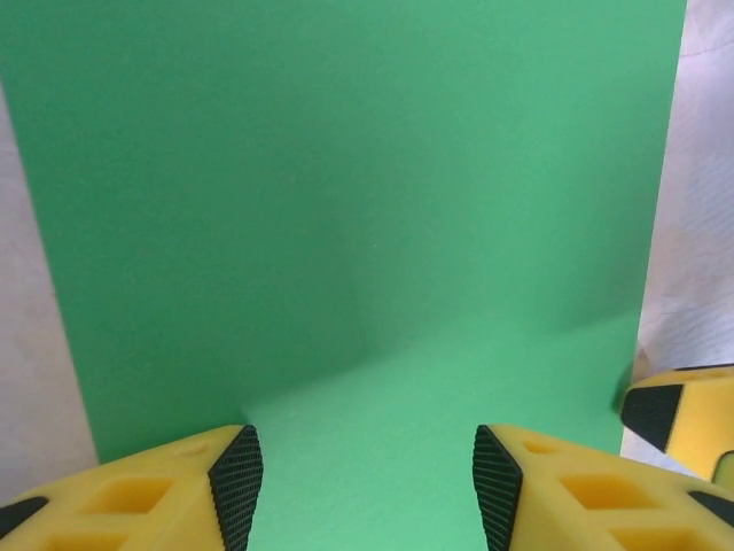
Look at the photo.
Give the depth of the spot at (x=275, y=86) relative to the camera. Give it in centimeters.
8.1
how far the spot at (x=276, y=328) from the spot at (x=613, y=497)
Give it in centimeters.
6.5
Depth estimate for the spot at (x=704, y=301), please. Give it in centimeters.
21.9
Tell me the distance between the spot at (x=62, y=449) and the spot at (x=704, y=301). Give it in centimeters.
26.3
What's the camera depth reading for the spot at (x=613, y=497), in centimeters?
6.8
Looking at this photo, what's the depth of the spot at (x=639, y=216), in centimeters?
16.4
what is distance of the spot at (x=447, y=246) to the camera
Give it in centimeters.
11.3
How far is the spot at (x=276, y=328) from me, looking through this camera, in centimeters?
9.2
